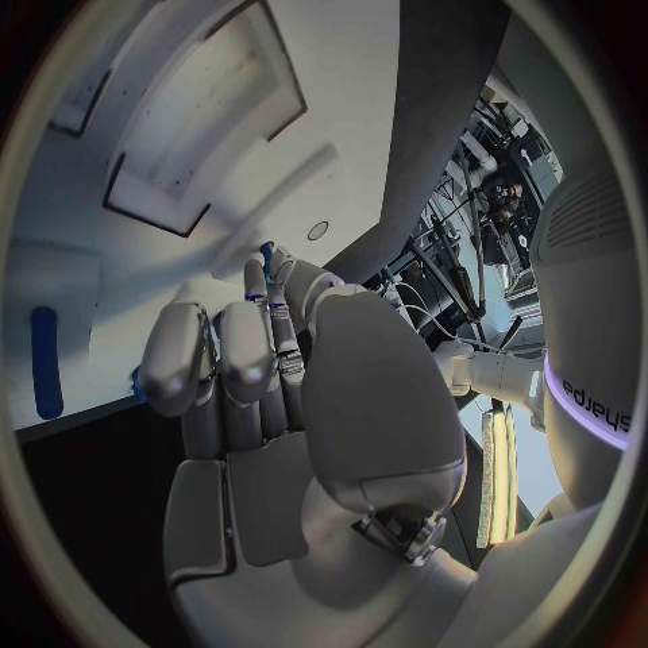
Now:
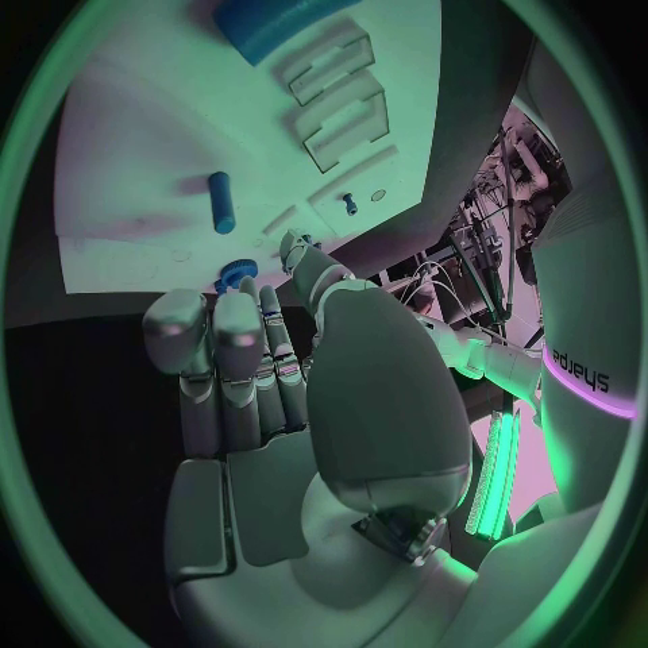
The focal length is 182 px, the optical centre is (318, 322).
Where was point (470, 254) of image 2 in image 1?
[430, 253]
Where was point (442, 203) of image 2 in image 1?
[403, 215]
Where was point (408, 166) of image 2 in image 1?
[357, 178]
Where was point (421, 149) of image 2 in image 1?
[376, 146]
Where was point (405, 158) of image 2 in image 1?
[352, 166]
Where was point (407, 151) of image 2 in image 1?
[353, 154]
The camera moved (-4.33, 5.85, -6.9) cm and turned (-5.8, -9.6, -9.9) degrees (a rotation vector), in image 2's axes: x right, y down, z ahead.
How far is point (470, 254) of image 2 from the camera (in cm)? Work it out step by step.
Same point in image 1: (430, 253)
Lens distortion: too large to triangulate
Depth by eye ≈ 109.9 cm
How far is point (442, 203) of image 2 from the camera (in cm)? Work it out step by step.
Same point in image 1: (403, 215)
Lens distortion: too large to triangulate
Depth by eye ≈ 30.5 cm
